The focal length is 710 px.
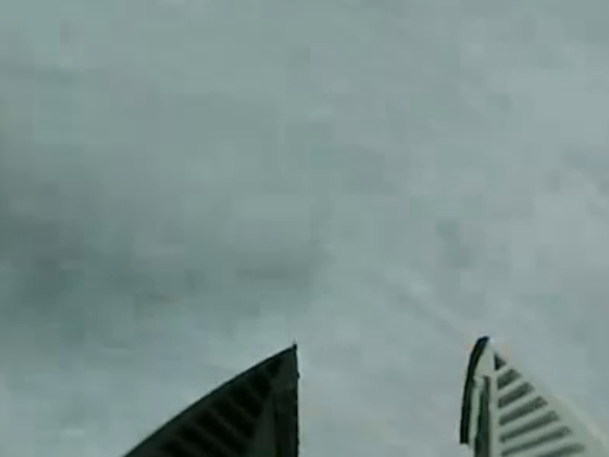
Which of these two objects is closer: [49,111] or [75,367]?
[49,111]

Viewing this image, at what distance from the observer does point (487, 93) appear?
0.145 metres

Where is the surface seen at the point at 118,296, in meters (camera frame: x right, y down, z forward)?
(-0.045, 0.017, 0.172)

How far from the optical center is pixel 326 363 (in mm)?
170

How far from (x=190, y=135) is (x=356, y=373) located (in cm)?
6.8

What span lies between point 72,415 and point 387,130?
110 millimetres

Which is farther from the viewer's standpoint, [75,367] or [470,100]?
[75,367]

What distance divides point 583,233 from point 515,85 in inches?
1.42

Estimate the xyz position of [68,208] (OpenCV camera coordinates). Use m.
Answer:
(-0.054, -0.004, 0.167)

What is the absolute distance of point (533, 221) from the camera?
153 millimetres

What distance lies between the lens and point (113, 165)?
0.530ft

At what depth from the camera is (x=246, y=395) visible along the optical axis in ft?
0.388

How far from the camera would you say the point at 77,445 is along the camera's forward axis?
0.188 meters

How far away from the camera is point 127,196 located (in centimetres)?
16.4

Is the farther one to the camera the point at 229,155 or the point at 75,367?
the point at 75,367

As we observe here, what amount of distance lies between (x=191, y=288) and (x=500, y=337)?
0.241ft

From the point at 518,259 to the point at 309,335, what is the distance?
0.171 ft

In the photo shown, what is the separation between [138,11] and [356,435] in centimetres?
11.0

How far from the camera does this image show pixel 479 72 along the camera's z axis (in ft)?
0.474

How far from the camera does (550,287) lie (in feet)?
0.515

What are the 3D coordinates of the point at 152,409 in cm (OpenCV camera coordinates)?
(-3.9, 4.6, 18.1)
